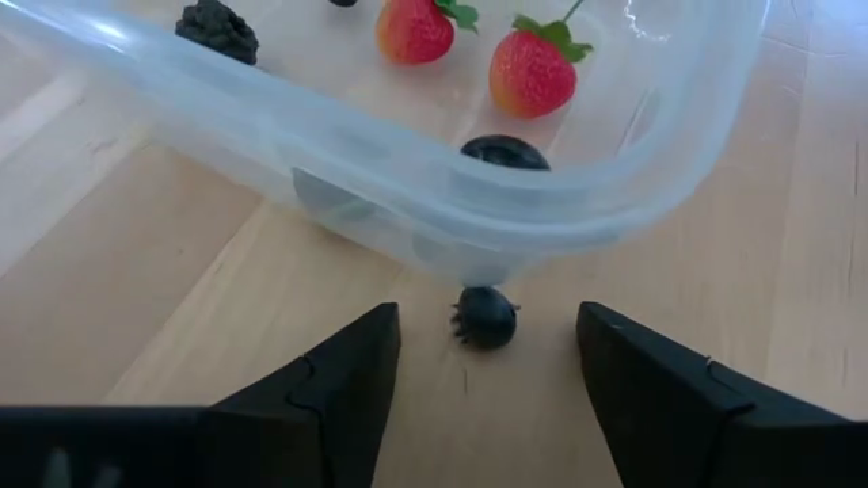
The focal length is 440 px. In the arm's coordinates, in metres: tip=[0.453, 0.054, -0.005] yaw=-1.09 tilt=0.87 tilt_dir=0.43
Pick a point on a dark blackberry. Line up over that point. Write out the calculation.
Dark blackberry: at (217, 27)
Spot straight below the gripper: (477, 328)
Error right in the picture ≈ -0.079 m
Error up in the picture ≈ 0.091 m
Picture right, in the arm's axes = (cos(yaw), sin(yaw)) = (cos(-1.09), sin(-1.09)) = (0.462, -0.887)
Picture up, in the arm's axes = (-sin(yaw), cos(yaw)) = (0.887, 0.462)
Move = error right · picture right + error up · picture up = -0.079 · (0.462, -0.887) + 0.091 · (0.887, 0.462) = (0.044, 0.112) m
New position = tip + move = (0.453, 0.054) + (0.044, 0.112) = (0.497, 0.166) m
Length of the move = √(0.044² + 0.112²) = 0.120 m
Lined up before moving (within 0.02 m)? 0.120 ≥ 0.02, so no
